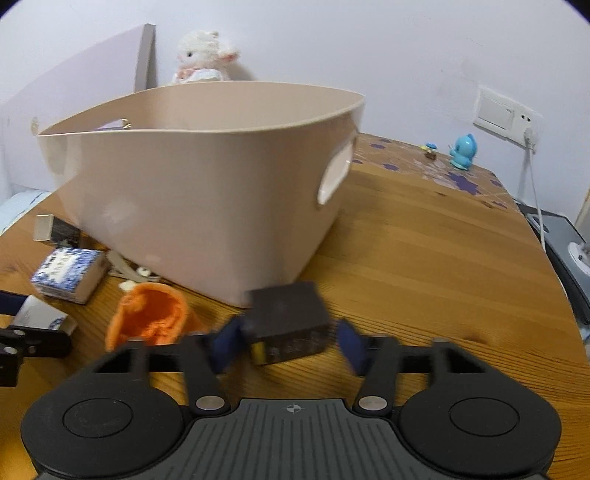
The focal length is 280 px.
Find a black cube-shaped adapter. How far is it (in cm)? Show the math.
Position in the image: (287, 324)
Opposite edges: (242, 330), (329, 314)
Size in the image = √((329 - 242)² + (330 - 314)²) = 88 px
Actual size ≈ 4.1 cm
Depth = focal length × actual size / size in the image = 280 × 4.1 / 88 = 13.0 cm
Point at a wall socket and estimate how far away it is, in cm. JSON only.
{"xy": [498, 114], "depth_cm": 39.0}
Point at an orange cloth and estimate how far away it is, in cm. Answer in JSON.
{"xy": [154, 312], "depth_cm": 14.0}
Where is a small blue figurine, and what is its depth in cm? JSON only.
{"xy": [464, 152], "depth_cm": 41.4}
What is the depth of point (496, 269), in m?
0.22
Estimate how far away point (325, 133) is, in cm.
11.9
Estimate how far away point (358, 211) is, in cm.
28.2
